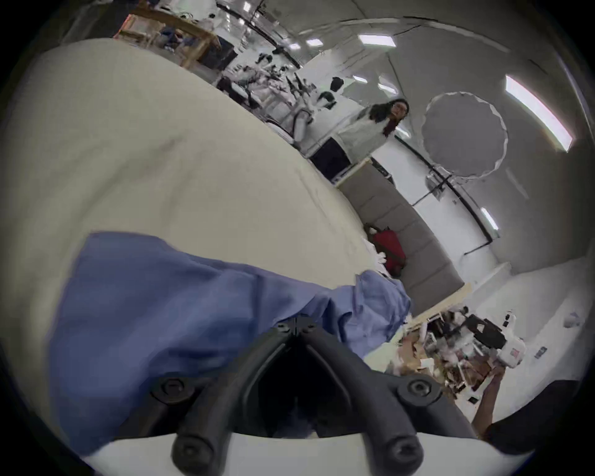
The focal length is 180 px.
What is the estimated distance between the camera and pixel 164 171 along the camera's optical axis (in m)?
0.132

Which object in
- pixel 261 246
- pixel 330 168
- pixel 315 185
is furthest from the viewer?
pixel 330 168

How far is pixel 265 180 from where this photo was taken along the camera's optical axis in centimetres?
31.4

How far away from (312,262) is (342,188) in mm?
1196

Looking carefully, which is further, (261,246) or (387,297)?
(387,297)

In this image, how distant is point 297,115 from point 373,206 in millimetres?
1948

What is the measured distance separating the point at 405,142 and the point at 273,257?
7.905 metres

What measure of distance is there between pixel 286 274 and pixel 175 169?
6.68 inches

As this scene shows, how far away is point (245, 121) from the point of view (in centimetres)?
52.1

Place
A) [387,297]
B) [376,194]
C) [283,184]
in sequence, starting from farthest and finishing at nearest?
[376,194] → [283,184] → [387,297]

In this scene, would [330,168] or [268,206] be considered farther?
[330,168]

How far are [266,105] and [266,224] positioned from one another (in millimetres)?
4530

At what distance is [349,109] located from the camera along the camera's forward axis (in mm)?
2822

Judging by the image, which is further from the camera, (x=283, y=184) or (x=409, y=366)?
(x=409, y=366)

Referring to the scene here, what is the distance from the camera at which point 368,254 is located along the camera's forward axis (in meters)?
0.699

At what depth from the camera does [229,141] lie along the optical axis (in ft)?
0.987

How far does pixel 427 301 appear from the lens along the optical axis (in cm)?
74.4

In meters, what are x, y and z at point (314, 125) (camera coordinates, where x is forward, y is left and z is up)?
(3.269, -0.363, 2.440)

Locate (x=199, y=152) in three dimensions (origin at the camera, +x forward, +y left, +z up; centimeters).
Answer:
(19.7, 13.4, 11.8)

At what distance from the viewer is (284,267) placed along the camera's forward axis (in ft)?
0.662

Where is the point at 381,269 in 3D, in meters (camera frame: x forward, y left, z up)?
(0.752, -0.391, -0.142)

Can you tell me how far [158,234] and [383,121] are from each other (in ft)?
6.084

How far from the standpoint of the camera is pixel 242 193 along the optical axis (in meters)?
0.226
